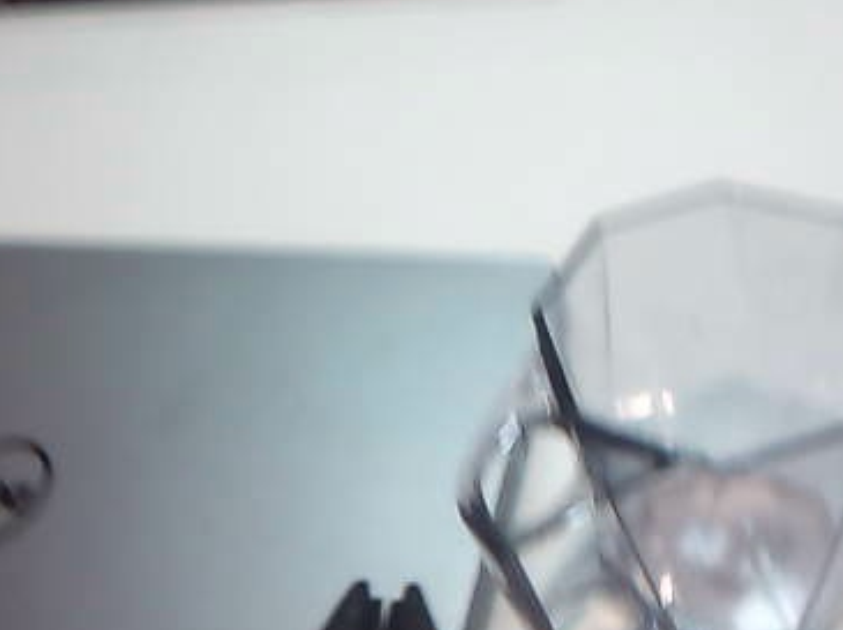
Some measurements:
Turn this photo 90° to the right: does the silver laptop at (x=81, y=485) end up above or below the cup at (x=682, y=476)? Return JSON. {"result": "above"}
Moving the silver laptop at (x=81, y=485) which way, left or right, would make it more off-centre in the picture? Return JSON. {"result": "left"}
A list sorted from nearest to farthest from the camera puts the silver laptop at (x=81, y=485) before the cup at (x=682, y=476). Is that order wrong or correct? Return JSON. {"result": "wrong"}
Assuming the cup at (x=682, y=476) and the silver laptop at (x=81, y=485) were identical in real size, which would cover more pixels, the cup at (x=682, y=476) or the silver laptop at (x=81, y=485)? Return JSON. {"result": "the cup"}
